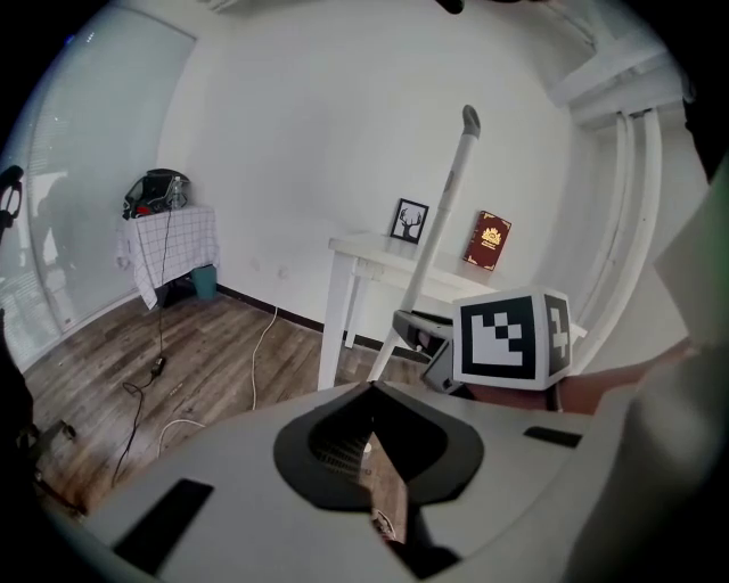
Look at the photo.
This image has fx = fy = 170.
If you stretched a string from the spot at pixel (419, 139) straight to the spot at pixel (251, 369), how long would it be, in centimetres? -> 146.1 centimetres
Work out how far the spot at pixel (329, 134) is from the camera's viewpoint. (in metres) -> 0.715 metres
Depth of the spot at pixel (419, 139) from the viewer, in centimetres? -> 65.7 centimetres
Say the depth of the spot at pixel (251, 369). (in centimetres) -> 77.6 centimetres
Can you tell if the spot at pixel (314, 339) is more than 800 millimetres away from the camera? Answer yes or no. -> yes
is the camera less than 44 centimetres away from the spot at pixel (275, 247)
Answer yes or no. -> no
